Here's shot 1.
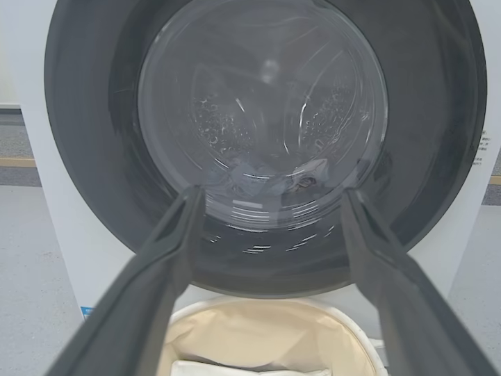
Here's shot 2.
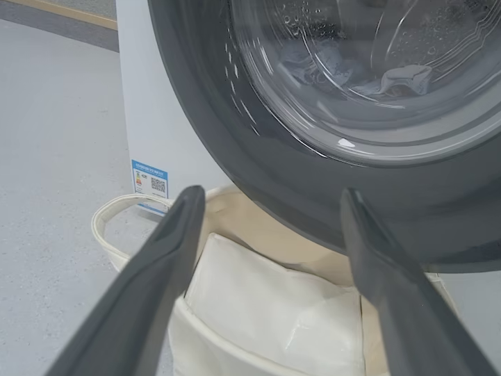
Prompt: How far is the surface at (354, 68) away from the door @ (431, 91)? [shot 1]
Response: Estimated: 9.2 cm.

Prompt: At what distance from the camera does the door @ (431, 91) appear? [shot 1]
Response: 35.4 cm, roughly.

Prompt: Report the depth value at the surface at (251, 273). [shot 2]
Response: It's roughly 53.2 cm from the lens.

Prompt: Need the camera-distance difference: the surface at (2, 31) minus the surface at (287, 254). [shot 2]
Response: The surface at (2, 31) sits 78.2 cm further back.

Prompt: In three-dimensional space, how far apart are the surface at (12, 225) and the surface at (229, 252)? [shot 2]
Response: Close to 43.7 cm.

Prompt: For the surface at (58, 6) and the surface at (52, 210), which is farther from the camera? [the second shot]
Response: The surface at (58, 6), I'd say.

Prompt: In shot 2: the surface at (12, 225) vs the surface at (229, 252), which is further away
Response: The surface at (12, 225) is deeper.

